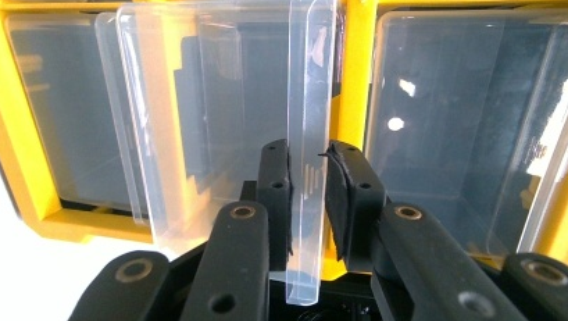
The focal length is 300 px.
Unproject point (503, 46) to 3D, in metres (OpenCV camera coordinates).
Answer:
(0.094, -0.049, 0.127)

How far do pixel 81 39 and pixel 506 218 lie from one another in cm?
23.0

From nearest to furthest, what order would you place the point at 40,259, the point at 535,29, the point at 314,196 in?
the point at 314,196
the point at 535,29
the point at 40,259

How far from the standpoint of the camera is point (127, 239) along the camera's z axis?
18.3 centimetres

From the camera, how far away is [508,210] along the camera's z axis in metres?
0.14

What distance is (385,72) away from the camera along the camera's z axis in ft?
0.47

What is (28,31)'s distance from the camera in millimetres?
157

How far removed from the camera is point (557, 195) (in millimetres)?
126

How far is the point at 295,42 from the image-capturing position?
0.08m

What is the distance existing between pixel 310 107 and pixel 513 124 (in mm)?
109

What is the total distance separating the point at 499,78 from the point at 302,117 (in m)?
0.10

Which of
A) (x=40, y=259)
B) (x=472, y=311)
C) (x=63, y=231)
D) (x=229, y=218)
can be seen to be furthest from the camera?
(x=40, y=259)

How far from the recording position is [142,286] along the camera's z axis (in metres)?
0.06

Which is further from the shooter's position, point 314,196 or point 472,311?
point 314,196

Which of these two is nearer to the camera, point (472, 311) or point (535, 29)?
point (472, 311)

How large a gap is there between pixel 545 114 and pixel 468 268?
113 mm

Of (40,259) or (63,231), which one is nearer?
(63,231)

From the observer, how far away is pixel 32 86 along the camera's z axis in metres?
0.17

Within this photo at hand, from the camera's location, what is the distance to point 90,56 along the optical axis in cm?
15.5

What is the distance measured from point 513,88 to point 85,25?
204mm

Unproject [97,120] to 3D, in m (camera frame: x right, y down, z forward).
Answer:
(-0.105, -0.023, 0.170)

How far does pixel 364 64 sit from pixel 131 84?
0.10 metres

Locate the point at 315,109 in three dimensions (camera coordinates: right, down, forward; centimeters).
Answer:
(0.9, -1.5, 8.8)
